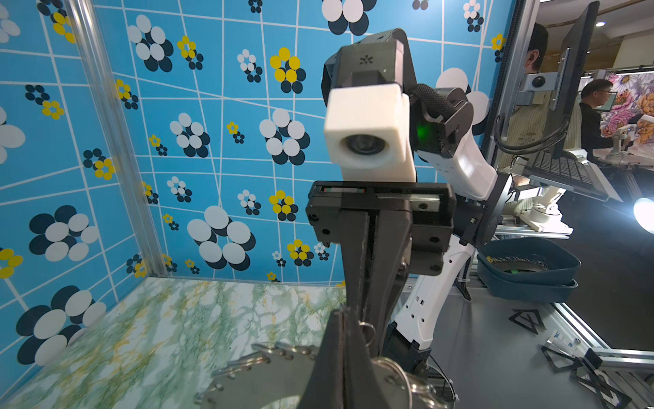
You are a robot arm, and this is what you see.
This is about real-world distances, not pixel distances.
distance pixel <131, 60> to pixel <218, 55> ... 224 millimeters
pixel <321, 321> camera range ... 611 millimeters
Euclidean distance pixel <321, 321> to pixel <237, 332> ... 212 millimeters
